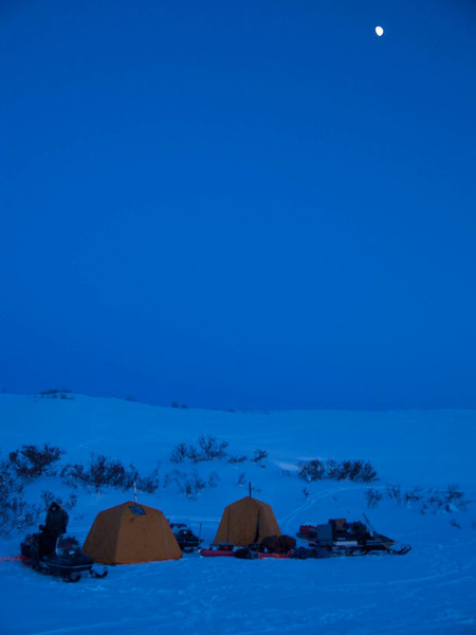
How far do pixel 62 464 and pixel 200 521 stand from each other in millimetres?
6443

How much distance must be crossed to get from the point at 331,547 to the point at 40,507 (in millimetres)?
7618

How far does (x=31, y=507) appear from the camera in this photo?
1552 centimetres

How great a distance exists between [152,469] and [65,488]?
4.18m

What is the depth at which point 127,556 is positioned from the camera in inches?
458

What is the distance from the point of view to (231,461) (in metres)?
22.4

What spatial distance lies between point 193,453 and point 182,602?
47.6 feet

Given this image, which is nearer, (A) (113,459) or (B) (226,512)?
(B) (226,512)

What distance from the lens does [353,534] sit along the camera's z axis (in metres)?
12.9

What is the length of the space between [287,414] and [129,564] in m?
26.0

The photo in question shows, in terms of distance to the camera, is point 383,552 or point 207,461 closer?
point 383,552

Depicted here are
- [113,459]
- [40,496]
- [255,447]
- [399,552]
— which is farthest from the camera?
[255,447]

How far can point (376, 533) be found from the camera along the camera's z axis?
516 inches

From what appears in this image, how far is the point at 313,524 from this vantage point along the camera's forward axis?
16453 mm

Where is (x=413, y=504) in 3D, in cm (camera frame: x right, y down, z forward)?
(525, 559, 1838)

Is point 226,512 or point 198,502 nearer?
point 226,512

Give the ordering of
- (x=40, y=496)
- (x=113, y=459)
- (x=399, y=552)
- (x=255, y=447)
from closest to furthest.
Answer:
(x=399, y=552) < (x=40, y=496) < (x=113, y=459) < (x=255, y=447)

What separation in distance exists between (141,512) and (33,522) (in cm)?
373

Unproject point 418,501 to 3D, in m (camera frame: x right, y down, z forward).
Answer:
(5.51, 5.61, 18.73)

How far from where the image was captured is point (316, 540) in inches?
512

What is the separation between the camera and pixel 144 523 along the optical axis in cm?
1210

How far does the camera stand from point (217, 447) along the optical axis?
957 inches

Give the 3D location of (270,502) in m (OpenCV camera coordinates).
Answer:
(0.98, 5.61, 18.64)
